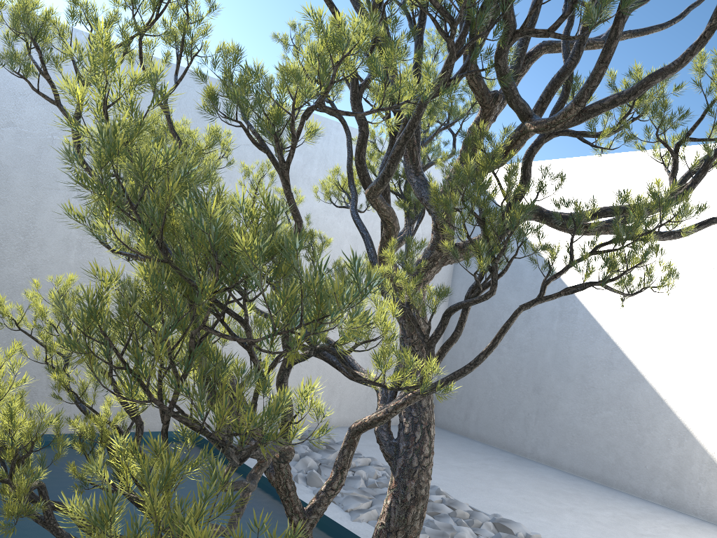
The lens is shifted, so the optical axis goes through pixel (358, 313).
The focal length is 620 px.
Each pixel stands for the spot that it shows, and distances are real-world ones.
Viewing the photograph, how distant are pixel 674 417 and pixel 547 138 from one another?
3.53 metres

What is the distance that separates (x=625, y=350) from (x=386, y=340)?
4.26 metres

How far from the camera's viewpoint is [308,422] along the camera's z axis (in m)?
5.65

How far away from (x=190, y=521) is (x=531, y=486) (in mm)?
4484

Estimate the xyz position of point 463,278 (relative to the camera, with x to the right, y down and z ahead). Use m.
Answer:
(1.10, -0.37, 6.46)

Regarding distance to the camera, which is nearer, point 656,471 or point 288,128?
point 288,128

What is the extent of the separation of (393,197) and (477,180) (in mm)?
4372

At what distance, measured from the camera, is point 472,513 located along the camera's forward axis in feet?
12.6

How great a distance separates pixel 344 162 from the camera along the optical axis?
18.3 feet

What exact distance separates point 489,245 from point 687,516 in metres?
3.90

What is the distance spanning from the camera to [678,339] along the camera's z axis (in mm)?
4711

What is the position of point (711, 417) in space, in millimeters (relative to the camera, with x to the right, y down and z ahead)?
(2553, 746, 4476)

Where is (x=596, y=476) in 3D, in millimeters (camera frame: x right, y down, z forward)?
(1966, 1340, 5122)

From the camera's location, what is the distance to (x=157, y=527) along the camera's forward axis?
2.16 ft

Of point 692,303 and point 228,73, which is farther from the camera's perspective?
point 692,303

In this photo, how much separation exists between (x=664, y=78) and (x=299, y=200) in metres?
1.83

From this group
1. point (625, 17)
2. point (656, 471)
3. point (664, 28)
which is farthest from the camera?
point (656, 471)

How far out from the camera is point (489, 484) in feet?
15.1

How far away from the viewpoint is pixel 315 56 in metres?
1.23

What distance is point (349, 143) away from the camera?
2632mm

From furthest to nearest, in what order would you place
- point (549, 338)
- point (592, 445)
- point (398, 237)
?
point (549, 338) → point (592, 445) → point (398, 237)

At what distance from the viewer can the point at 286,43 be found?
2400mm

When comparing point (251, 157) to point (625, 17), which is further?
point (251, 157)
